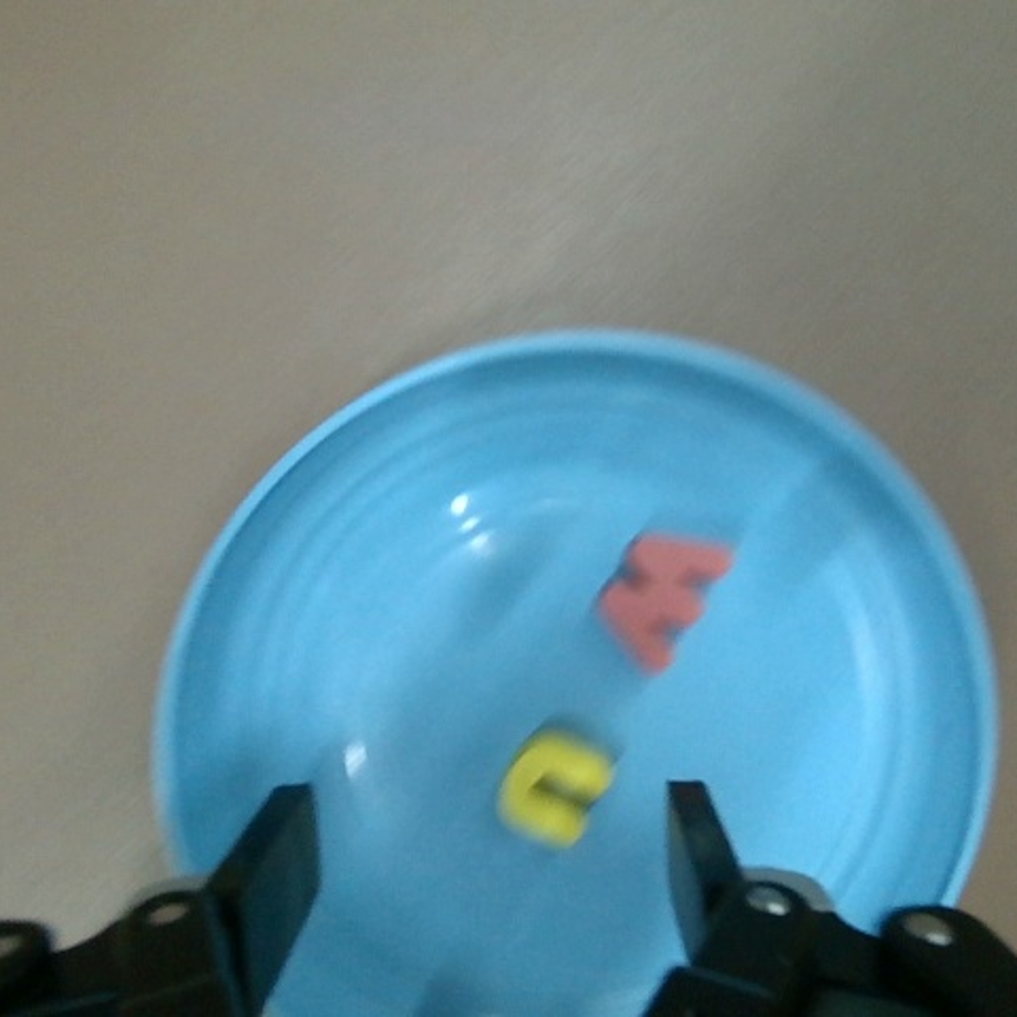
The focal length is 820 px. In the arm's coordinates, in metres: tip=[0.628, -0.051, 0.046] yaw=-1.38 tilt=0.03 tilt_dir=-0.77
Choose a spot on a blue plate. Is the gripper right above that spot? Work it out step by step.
Blue plate: pixel (393, 619)
Where the gripper would land: (496, 726)
Offset right in the picture ≈ -0.025 m
Offset up in the picture ≈ 0.028 m
Picture right, in the arm's axes = (cos(yaw), sin(yaw)) = (cos(-1.38), sin(-1.38)) = (0.190, -0.982)
Picture up, in the arm's axes = (-sin(yaw), cos(yaw)) = (0.982, 0.190)
Move = offset right * picture right + offset up * picture up = -0.025 * (0.190, -0.982) + 0.028 * (0.982, 0.190) = (0.023, 0.030) m
Target = tip + move = (0.628, -0.051) + (0.023, 0.030) = (0.651, -0.021) m
Length of the move = sqrt(0.023^2 + 0.030^2) = 0.038 m
Lined up (within 0.02 m)? 0.038 >= 0.02, so no
